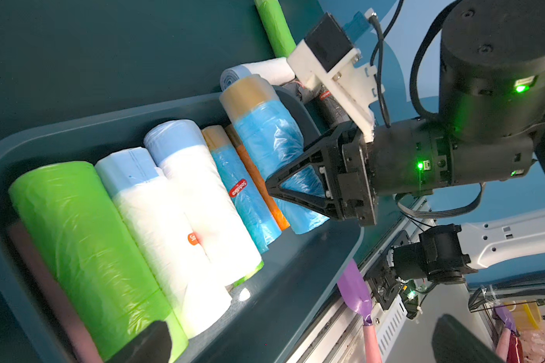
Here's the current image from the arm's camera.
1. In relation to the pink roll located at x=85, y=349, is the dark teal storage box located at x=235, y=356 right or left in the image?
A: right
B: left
A
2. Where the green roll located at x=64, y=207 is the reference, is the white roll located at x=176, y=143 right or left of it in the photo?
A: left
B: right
B
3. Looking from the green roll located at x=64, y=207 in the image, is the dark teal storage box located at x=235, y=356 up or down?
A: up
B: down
B
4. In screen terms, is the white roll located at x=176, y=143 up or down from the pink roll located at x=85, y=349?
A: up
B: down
A
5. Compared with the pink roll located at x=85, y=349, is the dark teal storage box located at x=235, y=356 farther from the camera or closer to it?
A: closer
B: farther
B
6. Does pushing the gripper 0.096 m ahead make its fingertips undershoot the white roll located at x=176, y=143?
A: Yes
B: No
A
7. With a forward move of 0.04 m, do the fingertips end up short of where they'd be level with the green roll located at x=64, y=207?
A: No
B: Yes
B
